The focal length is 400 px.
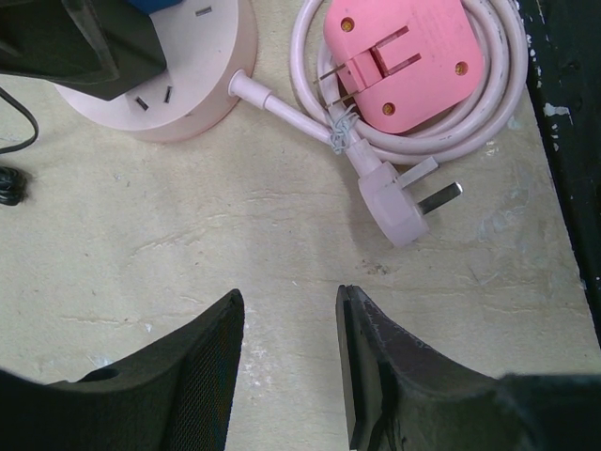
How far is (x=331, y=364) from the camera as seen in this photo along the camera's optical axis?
206 mm

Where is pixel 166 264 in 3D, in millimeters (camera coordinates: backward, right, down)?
(-221, -72, 21)

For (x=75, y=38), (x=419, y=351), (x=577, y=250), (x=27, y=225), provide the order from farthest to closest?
(x=27, y=225), (x=577, y=250), (x=75, y=38), (x=419, y=351)

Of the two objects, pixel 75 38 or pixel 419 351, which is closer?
pixel 419 351

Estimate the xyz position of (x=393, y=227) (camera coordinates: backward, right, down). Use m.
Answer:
(-0.174, 0.041, 0.001)

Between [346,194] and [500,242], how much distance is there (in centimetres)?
7.8

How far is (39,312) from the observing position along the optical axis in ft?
0.772

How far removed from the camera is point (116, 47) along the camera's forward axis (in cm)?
14.8

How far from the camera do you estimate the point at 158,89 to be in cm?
18.8

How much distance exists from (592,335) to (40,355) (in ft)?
0.963

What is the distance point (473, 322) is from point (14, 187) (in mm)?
256

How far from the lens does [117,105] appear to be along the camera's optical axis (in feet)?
0.631

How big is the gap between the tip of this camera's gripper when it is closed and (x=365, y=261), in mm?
64

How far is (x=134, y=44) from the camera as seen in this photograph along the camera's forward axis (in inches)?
6.21

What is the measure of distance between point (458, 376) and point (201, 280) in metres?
0.168

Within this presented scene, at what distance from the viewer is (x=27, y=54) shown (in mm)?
119

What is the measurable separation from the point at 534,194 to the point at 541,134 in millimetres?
29

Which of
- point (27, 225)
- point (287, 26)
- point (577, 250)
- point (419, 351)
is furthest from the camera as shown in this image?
point (27, 225)

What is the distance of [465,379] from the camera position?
0.068m

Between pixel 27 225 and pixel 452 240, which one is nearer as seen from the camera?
pixel 452 240

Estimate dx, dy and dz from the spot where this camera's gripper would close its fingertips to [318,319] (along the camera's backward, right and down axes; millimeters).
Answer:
(-59, 11, 23)

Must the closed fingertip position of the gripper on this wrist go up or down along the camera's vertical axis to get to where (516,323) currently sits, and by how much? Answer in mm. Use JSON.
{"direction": "down", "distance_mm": 22}

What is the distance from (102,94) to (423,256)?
0.162m

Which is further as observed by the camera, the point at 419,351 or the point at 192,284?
the point at 192,284

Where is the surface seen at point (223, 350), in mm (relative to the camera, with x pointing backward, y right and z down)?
(-109, -20, 34)

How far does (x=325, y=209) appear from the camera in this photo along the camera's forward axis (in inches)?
8.08

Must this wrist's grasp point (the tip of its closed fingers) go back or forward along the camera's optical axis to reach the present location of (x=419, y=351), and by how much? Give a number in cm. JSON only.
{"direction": "back", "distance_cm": 6.2}
